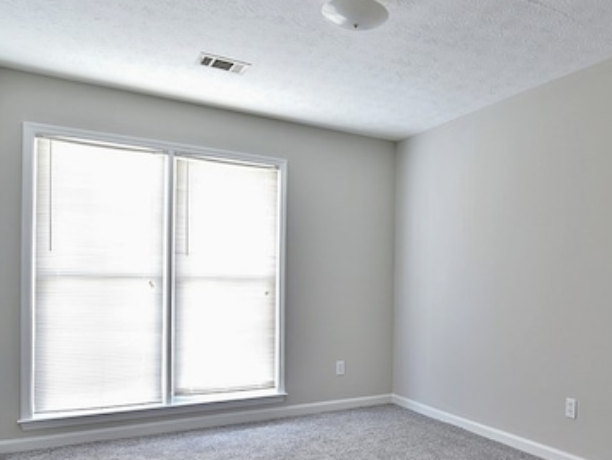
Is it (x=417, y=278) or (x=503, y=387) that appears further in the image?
(x=417, y=278)

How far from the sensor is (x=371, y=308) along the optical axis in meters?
5.28

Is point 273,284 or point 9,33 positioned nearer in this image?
point 9,33

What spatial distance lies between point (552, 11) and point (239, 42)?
1.74 m

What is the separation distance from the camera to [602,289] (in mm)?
3172

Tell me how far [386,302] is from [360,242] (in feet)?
2.09

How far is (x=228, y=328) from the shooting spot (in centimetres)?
477

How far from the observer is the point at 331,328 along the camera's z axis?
510cm

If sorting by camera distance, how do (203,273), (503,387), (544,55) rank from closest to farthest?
(544,55) < (503,387) < (203,273)

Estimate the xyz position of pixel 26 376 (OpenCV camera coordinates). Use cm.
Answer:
(-186, 101, 413)

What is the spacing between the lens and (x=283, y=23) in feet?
10.4

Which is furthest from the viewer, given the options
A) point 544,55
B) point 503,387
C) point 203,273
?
point 203,273

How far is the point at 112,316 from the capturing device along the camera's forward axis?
4.41 m

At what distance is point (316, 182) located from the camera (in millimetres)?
5134

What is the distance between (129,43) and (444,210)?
260 cm

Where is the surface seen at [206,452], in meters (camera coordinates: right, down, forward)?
(-0.67, 1.53, 3.92)

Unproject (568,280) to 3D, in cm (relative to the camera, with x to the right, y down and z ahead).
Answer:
(169, 32, 342)

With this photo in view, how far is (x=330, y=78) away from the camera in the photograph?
3.92 meters

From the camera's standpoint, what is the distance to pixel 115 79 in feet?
14.1

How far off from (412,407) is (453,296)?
3.87 ft

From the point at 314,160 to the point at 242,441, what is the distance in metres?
2.44

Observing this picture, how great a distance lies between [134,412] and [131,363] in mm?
368

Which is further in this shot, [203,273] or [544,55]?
[203,273]
